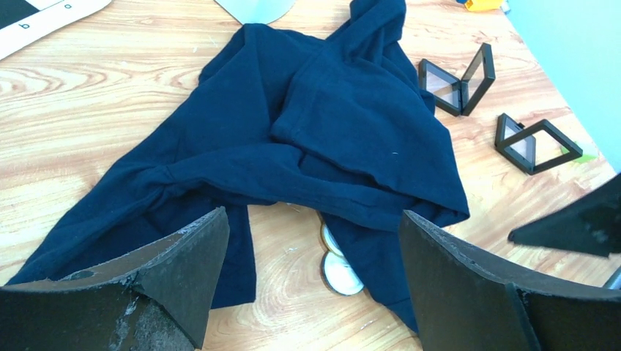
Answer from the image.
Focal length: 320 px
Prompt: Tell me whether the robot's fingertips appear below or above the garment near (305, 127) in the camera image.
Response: Below.

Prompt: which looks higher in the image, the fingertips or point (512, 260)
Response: The fingertips.

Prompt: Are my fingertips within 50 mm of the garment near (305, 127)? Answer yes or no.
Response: No.

